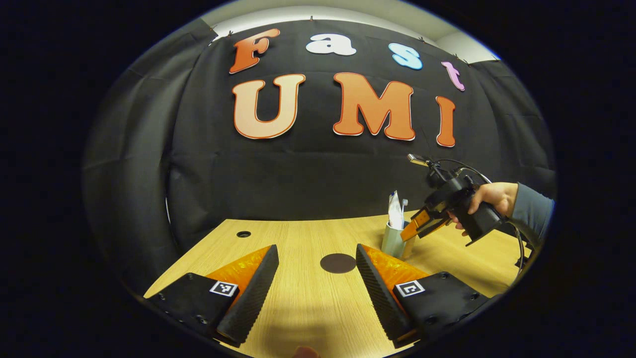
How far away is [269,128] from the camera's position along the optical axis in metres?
0.572

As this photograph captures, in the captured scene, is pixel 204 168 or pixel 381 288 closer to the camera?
pixel 381 288

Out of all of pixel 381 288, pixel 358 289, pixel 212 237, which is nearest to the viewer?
pixel 381 288

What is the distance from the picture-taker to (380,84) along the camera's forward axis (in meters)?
0.543

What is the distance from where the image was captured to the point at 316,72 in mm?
521

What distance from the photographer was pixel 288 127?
22.72 inches

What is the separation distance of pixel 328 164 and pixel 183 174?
2.011 ft

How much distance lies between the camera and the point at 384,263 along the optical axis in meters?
0.101

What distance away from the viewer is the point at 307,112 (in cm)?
56.7

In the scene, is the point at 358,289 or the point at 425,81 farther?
the point at 425,81

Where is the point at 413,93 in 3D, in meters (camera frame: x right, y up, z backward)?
(0.466, 0.493, -0.557)

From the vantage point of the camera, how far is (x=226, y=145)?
573 mm

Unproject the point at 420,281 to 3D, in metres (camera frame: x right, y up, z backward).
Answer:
(0.061, -0.067, -0.062)

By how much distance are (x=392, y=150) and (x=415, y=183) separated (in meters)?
0.222

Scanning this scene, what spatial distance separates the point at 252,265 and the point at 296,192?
551mm

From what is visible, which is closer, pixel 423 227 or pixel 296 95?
pixel 423 227

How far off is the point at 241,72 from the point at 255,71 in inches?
2.74

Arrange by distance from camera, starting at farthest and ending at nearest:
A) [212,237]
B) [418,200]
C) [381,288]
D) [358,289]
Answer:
[418,200]
[212,237]
[358,289]
[381,288]

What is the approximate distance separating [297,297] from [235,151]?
0.612m

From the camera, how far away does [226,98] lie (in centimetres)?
52.9

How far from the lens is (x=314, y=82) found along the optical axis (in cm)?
53.4

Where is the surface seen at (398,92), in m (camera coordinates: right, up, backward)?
(0.371, 0.474, -0.553)

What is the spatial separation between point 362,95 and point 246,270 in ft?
2.337
